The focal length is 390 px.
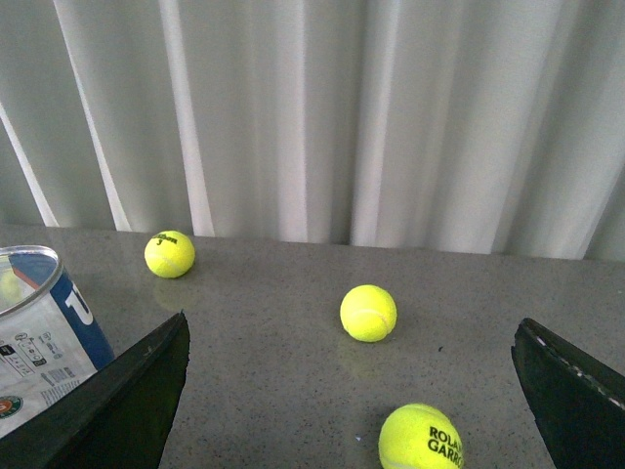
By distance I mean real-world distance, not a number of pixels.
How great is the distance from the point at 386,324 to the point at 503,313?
19.4 cm

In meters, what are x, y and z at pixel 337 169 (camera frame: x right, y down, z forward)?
(0.040, -0.112, 0.629)

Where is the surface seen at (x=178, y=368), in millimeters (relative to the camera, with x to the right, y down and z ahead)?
(-32, 31, 93)

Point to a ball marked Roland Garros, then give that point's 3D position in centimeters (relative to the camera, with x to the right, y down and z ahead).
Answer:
[422, 440], at (8.4, 15.3, 29.5)

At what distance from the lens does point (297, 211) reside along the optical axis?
2.134 ft

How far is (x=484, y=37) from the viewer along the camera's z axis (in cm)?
50.4

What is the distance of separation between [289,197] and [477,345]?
13.96 inches

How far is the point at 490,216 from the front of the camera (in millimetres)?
628

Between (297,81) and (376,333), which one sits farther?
(297,81)

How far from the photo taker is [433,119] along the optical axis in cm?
57.2

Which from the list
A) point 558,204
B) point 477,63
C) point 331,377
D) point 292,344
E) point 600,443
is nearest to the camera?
point 600,443

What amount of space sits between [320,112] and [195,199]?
25.5 centimetres

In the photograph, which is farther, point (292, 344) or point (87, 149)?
point (87, 149)

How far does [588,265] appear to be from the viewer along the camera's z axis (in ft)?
2.083

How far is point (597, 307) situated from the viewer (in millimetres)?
544

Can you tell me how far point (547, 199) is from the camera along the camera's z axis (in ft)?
2.089

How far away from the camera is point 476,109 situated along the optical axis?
554 mm

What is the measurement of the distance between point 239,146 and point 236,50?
0.466 ft
